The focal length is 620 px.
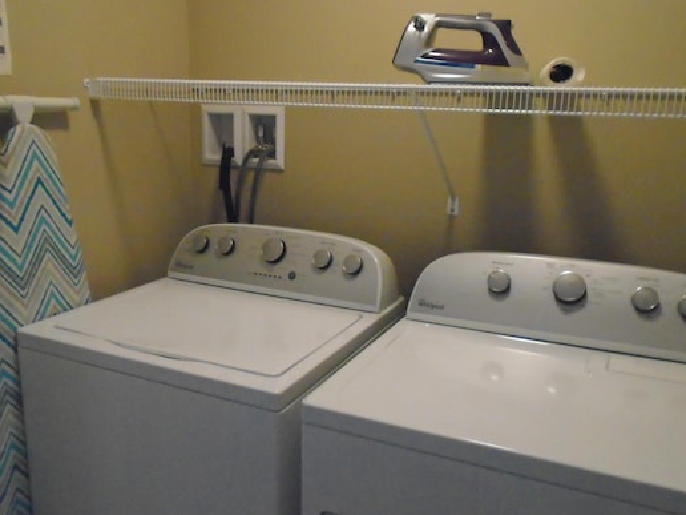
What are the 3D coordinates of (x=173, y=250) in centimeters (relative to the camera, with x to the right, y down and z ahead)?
(-50, -2, 184)

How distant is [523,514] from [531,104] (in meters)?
0.82

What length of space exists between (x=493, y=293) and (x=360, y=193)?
0.51m

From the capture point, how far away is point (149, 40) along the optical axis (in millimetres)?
1649

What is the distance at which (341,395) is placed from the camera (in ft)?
3.20

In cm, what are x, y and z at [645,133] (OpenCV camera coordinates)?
(66, -27, 136)

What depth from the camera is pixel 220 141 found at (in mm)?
1827

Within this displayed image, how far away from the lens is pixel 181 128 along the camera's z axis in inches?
71.5

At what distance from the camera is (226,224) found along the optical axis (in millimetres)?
1620

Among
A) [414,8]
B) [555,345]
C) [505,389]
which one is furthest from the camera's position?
[414,8]

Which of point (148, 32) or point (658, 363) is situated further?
point (148, 32)

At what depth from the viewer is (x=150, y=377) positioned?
3.59 feet

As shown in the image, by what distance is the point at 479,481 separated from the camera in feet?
2.82

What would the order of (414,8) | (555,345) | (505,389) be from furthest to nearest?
(414,8) → (555,345) → (505,389)

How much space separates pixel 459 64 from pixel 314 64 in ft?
1.75

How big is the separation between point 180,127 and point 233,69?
0.23 m

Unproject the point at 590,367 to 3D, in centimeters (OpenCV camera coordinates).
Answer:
(45, 20, 113)

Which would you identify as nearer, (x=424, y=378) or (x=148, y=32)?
(x=424, y=378)

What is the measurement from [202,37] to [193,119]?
0.76 feet

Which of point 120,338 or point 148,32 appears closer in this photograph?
point 120,338

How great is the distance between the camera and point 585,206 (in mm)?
1435

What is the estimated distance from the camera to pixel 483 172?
151 centimetres

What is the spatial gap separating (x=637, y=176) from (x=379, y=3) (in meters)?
0.74
